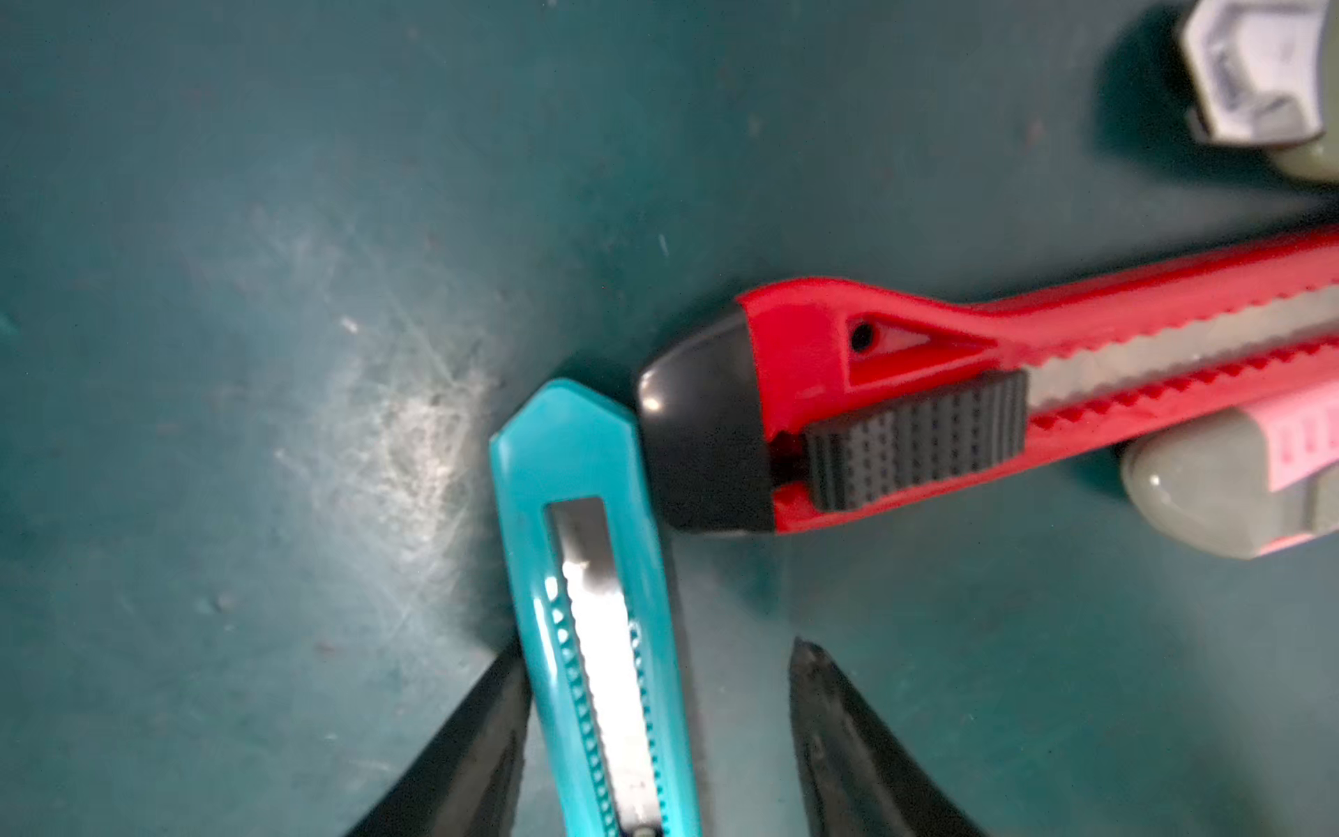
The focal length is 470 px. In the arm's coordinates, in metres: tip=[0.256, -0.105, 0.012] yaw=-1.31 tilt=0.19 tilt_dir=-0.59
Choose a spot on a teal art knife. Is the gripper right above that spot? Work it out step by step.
Teal art knife: pixel (593, 579)
Spot straight below the gripper: (663, 672)
Gap right in the picture ≈ -0.013 m
Gap up in the picture ≈ 0.026 m
Picture right, in the arm's axes = (cos(yaw), sin(yaw)) = (cos(-1.31), sin(-1.31)) = (0.258, -0.966)
Picture up, in the arm's axes = (-sin(yaw), cos(yaw)) = (0.966, 0.258)
Move = gap right * picture right + gap up * picture up = -0.013 * (0.258, -0.966) + 0.026 * (0.966, 0.258) = (0.022, 0.019) m
Target = tip + move = (0.256, -0.105) + (0.022, 0.019) = (0.278, -0.086) m
Distance to move = sqrt(0.022^2 + 0.019^2) = 0.029 m
Lined up (within 0.02 m)? 0.029 >= 0.02, so no
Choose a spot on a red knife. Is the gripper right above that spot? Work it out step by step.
Red knife: pixel (942, 405)
Spot straight below the gripper: (663, 672)
Gap right in the picture ≈ 0.038 m
Gap up in the picture ≈ 0.057 m
Picture right, in the arm's axes = (cos(yaw), sin(yaw)) = (cos(-1.31), sin(-1.31)) = (0.258, -0.966)
Picture up, in the arm's axes = (-sin(yaw), cos(yaw)) = (0.966, 0.258)
Move = gap right * picture right + gap up * picture up = 0.038 * (0.258, -0.966) + 0.057 * (0.966, 0.258) = (0.065, -0.022) m
Target = tip + move = (0.256, -0.105) + (0.065, -0.022) = (0.321, -0.127) m
Distance to move = sqrt(0.065^2 + (-0.022)^2) = 0.069 m
Lined up (within 0.02 m)? 0.069 >= 0.02, so no
